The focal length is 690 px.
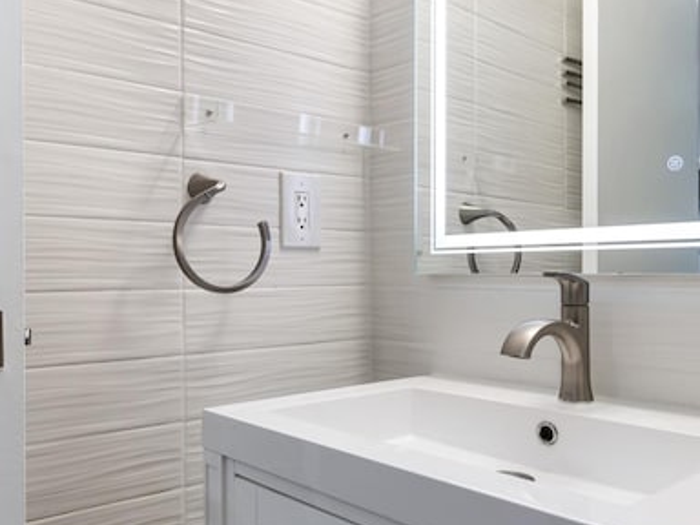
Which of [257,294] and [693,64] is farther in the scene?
[257,294]

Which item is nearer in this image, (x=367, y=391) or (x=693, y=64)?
(x=693, y=64)

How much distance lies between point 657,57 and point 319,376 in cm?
76

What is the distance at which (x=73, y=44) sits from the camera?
0.97 m

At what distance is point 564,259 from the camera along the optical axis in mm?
1050

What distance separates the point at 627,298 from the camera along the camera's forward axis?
0.97 meters

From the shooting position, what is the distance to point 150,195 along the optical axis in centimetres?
105

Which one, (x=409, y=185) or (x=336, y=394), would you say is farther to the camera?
(x=409, y=185)

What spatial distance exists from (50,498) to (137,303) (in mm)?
300

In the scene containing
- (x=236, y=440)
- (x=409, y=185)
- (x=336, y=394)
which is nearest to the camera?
(x=236, y=440)

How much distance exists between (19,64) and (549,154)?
0.77 m

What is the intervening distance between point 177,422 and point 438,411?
412 millimetres

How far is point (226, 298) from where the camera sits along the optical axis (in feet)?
3.76

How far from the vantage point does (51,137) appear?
37.4 inches

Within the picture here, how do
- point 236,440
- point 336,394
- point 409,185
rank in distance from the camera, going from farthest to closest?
1. point 409,185
2. point 336,394
3. point 236,440

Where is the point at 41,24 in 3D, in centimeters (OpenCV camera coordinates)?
(-43, -33, 94)

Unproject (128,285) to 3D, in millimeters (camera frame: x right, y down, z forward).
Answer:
(-336, 35, 1027)

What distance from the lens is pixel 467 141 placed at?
1.22 meters

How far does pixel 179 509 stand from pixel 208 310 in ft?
1.05

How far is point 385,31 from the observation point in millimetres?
1343

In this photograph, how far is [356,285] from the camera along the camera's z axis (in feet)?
4.41

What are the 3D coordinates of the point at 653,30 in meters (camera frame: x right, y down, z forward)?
(0.42, -0.32, 0.98)

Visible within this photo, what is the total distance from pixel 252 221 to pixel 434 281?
13.5 inches
